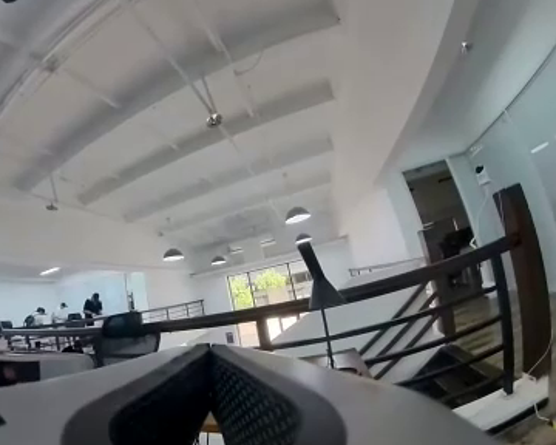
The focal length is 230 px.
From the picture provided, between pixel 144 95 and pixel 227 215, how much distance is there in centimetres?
430.2

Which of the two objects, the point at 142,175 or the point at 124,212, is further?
the point at 124,212

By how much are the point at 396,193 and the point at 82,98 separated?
4984 mm

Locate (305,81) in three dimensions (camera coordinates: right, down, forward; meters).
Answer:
(0.522, -2.246, 3.566)

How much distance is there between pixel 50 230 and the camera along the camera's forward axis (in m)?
3.769

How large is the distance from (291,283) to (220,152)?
439.5 cm

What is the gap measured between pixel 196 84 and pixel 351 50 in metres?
1.975

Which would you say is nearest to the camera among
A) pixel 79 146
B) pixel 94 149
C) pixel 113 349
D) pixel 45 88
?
pixel 113 349

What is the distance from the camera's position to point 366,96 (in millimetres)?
2741

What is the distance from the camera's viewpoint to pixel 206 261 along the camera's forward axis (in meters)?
6.966

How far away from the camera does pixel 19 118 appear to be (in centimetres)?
179.4

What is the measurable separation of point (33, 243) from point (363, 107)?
22.377 feet

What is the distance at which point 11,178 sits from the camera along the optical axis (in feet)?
8.355

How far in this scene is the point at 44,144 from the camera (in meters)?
2.442

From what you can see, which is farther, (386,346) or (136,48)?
(386,346)

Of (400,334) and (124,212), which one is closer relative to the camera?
(400,334)

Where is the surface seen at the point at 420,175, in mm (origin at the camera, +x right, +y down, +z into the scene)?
(4743, -1544, 7563)

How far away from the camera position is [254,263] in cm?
702.5

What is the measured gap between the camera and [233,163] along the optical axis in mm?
5241

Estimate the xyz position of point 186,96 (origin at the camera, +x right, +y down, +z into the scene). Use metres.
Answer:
(-1.267, -1.915, 3.072)

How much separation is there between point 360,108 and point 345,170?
2135mm

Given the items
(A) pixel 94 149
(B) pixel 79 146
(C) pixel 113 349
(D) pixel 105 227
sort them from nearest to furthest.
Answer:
(C) pixel 113 349 → (B) pixel 79 146 → (A) pixel 94 149 → (D) pixel 105 227

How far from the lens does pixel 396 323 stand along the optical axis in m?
1.272
